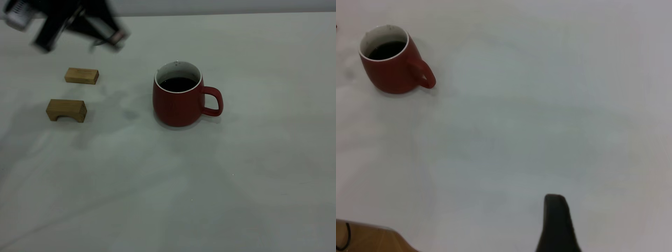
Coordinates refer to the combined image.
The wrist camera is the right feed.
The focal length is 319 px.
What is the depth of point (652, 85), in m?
0.591
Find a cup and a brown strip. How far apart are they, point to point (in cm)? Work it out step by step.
Cup: at (388, 68), depth ≈ 51.9 cm
Brown strip: at (367, 239), depth ≈ 46.2 cm
Gap in the image plane ≈ 25.7 cm
Depth gap = 51.9 − 46.2 = 5.7 cm
Straight-line distance = √(gap in the image plane² + depth gap²) = √(25.7² + 5.7²) = 26.3 cm
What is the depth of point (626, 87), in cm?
58.9
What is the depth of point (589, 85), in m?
0.590
